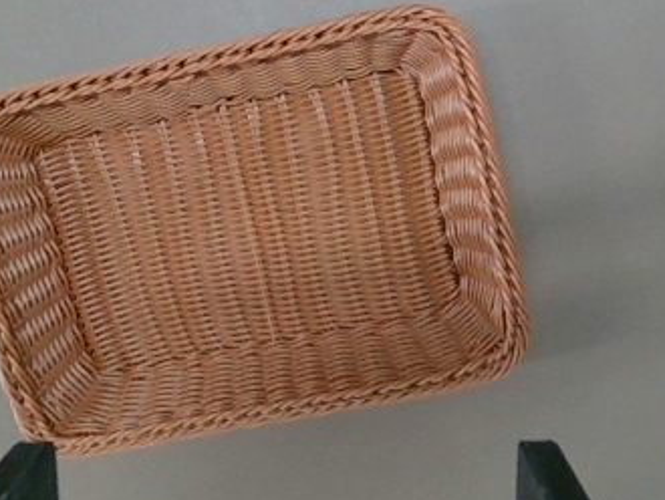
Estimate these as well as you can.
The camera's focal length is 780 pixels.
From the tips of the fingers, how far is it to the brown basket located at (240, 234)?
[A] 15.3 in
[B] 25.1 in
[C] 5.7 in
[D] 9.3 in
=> [A] 15.3 in
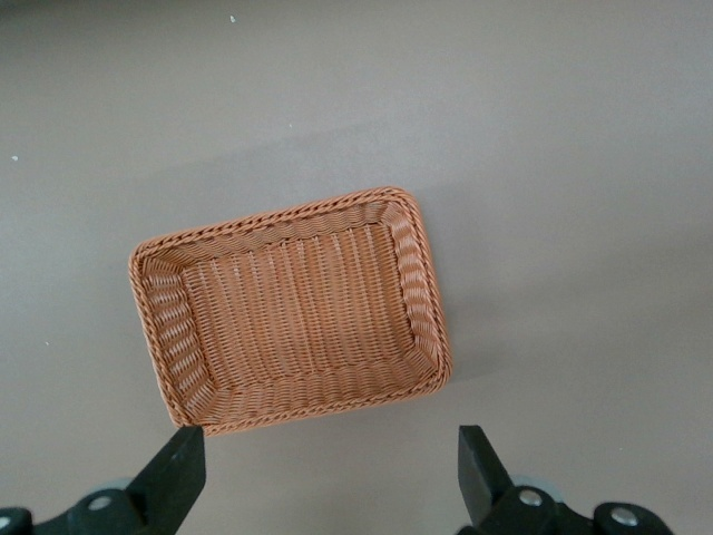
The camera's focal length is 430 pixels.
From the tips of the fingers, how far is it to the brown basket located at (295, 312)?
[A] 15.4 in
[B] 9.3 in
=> [A] 15.4 in
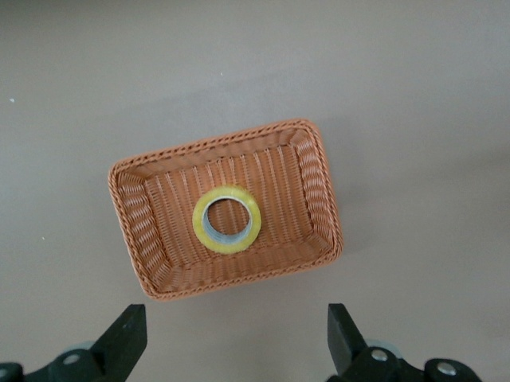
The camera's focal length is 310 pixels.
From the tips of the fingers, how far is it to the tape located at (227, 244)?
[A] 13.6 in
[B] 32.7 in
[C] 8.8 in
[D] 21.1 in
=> [A] 13.6 in
